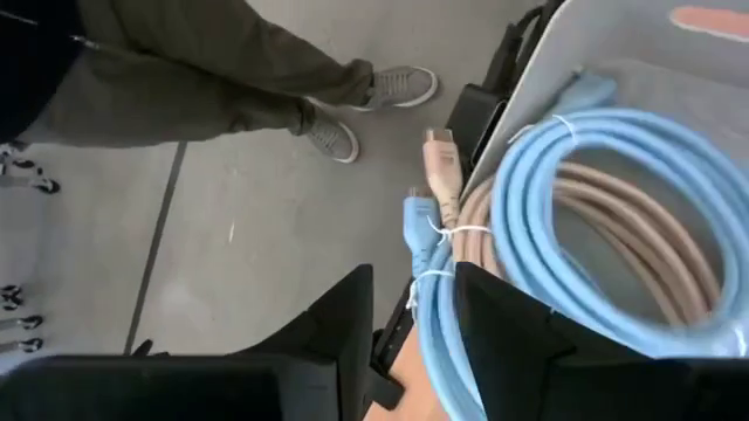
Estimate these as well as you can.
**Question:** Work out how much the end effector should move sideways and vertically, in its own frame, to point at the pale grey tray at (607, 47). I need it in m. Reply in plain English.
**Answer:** Aligning the claw with the pale grey tray at (607, 47) in the tool frame takes 0.124 m to the right and 0.069 m up.

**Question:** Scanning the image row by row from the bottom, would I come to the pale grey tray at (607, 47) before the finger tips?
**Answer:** No.

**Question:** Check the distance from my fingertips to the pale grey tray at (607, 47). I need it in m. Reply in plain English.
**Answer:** The pale grey tray at (607, 47) lies roughly 0.202 m from the fingertips.

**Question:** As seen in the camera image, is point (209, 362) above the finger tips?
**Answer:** No.

